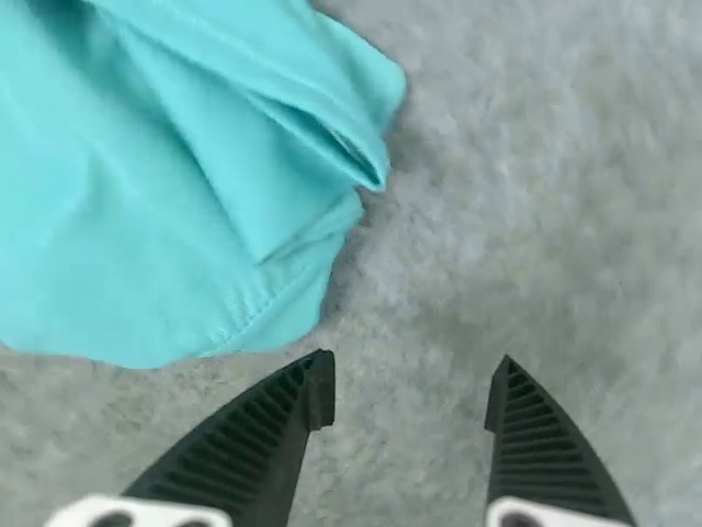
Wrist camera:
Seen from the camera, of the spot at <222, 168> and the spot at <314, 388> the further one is the spot at <222, 168>.
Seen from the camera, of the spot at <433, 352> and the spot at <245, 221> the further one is the spot at <433, 352>.
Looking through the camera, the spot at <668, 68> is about 20 cm away.
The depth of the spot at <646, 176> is 21 cm.
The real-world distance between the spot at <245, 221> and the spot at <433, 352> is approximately 11 cm.
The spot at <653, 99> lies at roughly 20 cm from the camera.
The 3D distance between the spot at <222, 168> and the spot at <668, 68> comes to 18 cm.
